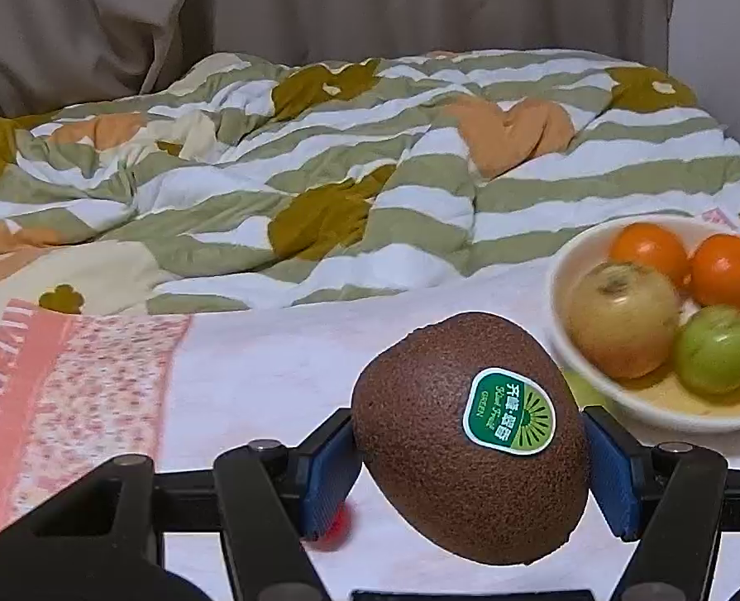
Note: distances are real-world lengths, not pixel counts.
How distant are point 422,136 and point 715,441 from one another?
0.724 metres

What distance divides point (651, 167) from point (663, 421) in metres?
0.673

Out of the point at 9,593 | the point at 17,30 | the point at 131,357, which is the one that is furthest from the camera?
the point at 17,30

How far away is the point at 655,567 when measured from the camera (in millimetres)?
66

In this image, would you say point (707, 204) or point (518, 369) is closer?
point (518, 369)

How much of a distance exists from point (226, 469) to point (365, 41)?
4.798 feet

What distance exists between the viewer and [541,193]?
86.6 cm

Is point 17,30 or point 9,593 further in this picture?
point 17,30

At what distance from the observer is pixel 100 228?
907mm

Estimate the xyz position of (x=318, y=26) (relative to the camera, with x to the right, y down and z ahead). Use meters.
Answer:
(-0.141, -0.653, 1.386)

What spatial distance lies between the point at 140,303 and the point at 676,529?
777 millimetres

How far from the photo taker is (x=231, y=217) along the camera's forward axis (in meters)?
0.867

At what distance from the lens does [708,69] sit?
3.720 ft

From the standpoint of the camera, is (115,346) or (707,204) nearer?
(115,346)

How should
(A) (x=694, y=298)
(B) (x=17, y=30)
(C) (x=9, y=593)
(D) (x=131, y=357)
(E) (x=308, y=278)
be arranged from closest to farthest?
(C) (x=9, y=593) → (A) (x=694, y=298) → (D) (x=131, y=357) → (E) (x=308, y=278) → (B) (x=17, y=30)

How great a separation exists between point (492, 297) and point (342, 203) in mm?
427

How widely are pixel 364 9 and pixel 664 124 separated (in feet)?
2.537

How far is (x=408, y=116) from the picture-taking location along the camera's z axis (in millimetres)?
1047

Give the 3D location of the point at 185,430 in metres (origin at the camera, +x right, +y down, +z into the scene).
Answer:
(-0.120, 0.082, 0.379)

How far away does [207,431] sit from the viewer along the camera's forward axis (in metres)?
0.378

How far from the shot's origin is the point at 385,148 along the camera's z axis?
0.957 meters

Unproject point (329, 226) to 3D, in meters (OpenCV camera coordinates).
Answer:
(-0.054, -0.096, 0.813)

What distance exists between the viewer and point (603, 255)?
423 mm
